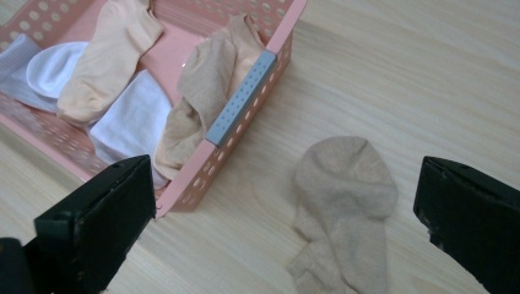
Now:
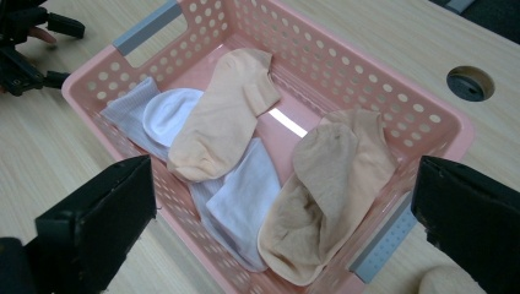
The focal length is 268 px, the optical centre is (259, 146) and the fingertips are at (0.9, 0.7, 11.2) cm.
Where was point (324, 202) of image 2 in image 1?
[196, 100]
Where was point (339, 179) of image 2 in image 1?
[209, 78]
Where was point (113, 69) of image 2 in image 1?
out of view
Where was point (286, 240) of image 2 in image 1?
[175, 149]
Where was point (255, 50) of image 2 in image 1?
out of view
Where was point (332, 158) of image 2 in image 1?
[205, 63]
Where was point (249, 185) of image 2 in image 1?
[137, 111]
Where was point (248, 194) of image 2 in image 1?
[137, 119]
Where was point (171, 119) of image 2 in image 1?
[59, 73]
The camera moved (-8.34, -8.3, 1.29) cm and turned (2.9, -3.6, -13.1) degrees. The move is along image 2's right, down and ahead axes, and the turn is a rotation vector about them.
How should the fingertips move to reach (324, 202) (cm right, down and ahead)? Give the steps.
In image 1: (196, 100)
Lens distortion: small
With the camera's turn undone = (196, 100) rotated by (-2.9, 3.6, 13.1) degrees = (224, 103)
Disparity in x = 224 - 324 = -100 px
Pixels from centre = 224 - 259 = -35 px
Depth = (focal length · move right - pixels from centre · move ahead) / disparity = (268 · (-8.34) - (-35) · 1.29) / (-100) = (-2235.12 - (-45.15)) / (-100) = -2189.97 / (-100) = 21.9 cm
Right of the camera = (x - centre x) · depth / focal length = (324 - 259) · 21.9 / 268 = 5.3 cm
Down from the camera = (y - centre y) · depth / focal length = (202 - 146) · 21.9 / 268 = 4.6 cm
From the fingertips = (right, down, depth) - fingertips = (5.3, 4.6, 21.9) - (0.9, 0.7, 11.2) = (4.4, 3.9, 10.7) cm
Would the fingertips close on that exact spot? no
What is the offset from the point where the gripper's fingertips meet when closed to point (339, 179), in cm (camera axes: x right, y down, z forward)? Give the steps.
In image 1: (209, 78)
Lens distortion: small
With the camera's turn undone = (209, 78) rotated by (-2.9, 3.6, 13.1) degrees = (241, 85)
Disparity in x = 241 - 339 = -98 px
Pixels from centre = 241 - 259 = -18 px
Depth = (focal length · move right - pixels from centre · move ahead) / disparity = (268 · (-8.34) - (-18) · 1.29) / (-98) = (-2235.12 - (-23.22)) / (-98) = -2211.9 / (-98) = 22.6 cm
Right of the camera = (x - centre x) · depth / focal length = (339 - 259) · 22.6 / 268 = 6.7 cm
Down from the camera = (y - centre y) · depth / focal length = (179 - 146) · 22.6 / 268 = 2.8 cm
From the fingertips = (right, down, depth) - fingertips = (6.7, 2.8, 22.6) - (0.9, 0.7, 11.2) = (5.8, 2.1, 11.4) cm
Would the fingertips close on that exact spot? no
